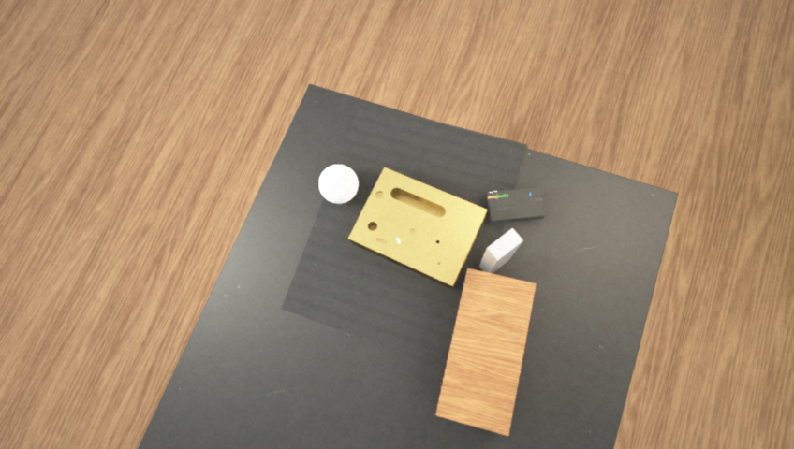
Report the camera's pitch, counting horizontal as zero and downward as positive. 74 deg.
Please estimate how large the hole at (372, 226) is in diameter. 1.6 centimetres.
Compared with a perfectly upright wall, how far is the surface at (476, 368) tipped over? 90 deg.
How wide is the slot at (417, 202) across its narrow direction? 2.0 centimetres.
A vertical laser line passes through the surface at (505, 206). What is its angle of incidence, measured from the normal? 0 deg.
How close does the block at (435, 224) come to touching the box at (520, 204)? 0.7 centimetres.
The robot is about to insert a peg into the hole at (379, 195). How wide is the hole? 1.4 centimetres.
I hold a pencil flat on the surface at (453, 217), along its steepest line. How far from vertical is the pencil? 90 deg.
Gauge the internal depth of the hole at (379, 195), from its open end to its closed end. 0.6 centimetres.
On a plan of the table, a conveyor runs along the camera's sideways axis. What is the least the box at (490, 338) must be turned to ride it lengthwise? 76 deg.
